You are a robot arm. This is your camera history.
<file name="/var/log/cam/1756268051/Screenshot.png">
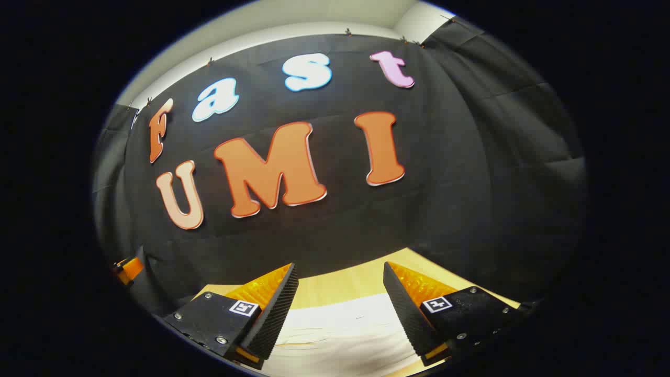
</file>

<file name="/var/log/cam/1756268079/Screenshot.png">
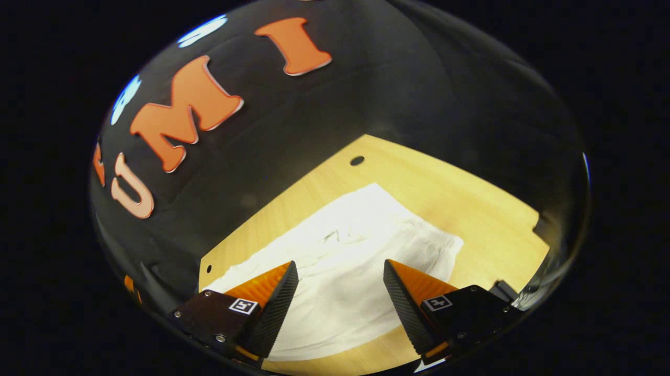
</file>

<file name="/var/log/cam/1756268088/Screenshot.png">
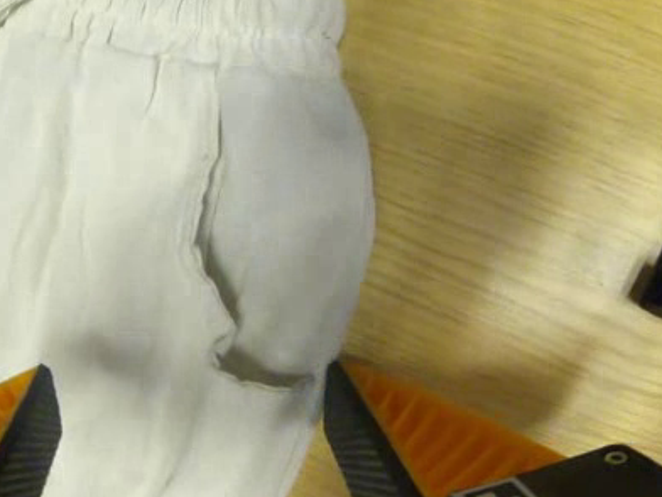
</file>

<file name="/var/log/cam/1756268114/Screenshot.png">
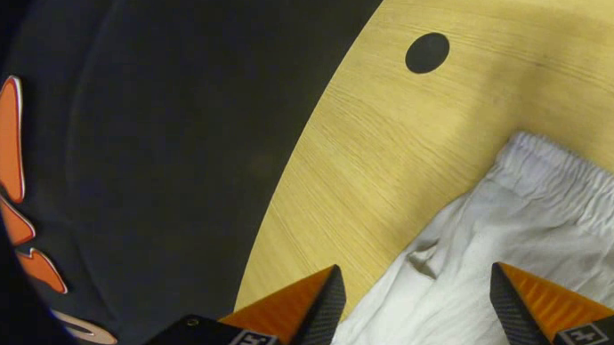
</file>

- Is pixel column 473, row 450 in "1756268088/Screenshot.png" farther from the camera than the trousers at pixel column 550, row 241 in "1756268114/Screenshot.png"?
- No.
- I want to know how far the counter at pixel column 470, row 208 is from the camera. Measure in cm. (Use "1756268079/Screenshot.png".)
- 26.3 centimetres.
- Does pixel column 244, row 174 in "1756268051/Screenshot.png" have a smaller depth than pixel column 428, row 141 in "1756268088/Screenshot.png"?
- No.
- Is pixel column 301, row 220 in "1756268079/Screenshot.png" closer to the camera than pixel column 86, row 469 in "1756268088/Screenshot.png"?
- No.
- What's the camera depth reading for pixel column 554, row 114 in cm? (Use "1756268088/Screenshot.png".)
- 14.1 centimetres.
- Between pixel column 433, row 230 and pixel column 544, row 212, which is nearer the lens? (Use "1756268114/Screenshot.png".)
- Pixel column 544, row 212.
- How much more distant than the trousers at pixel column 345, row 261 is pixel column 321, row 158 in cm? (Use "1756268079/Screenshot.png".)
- 36.9 centimetres.
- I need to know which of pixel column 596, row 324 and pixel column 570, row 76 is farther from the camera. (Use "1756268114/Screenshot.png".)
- Pixel column 570, row 76.
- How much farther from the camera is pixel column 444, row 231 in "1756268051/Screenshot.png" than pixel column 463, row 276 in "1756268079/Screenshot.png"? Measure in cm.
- 52.1 centimetres.
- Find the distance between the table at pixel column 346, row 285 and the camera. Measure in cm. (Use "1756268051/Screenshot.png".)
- 56.4 centimetres.
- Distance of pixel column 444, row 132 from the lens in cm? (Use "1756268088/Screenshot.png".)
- 14.9 centimetres.
